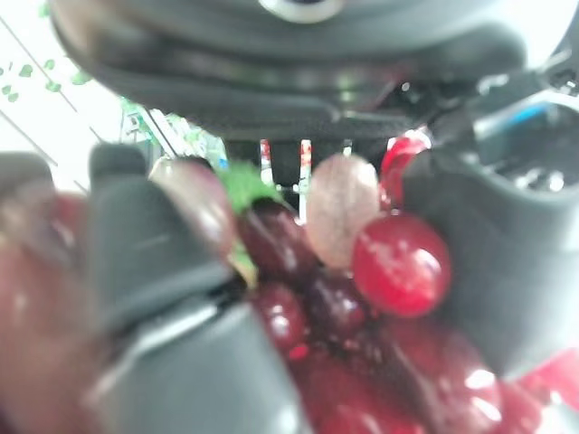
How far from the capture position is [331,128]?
0.069 metres

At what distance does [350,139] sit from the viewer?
0.077 meters

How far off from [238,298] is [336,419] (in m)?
0.037

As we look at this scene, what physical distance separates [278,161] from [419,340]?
83mm

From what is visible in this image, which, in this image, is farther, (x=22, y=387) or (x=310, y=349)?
(x=310, y=349)

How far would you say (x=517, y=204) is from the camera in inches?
1.90

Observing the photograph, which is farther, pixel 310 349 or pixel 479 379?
pixel 310 349

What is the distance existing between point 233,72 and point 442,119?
0.149 ft

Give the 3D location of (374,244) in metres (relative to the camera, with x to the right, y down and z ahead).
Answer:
(0.020, 0.005, 0.078)

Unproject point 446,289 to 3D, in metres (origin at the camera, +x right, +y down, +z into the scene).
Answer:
(0.038, 0.017, 0.073)

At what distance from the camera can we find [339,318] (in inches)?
3.51

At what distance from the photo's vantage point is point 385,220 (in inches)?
3.16

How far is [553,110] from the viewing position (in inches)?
2.24

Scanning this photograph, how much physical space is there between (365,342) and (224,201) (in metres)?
0.061

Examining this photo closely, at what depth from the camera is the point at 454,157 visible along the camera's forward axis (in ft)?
0.186

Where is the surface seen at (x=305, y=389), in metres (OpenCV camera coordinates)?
(0.001, 0.043, 0.073)

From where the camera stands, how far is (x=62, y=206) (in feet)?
0.217

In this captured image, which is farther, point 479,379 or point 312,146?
point 312,146

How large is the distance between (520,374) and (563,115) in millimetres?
61

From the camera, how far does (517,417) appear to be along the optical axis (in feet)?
0.228

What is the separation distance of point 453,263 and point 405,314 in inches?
0.81
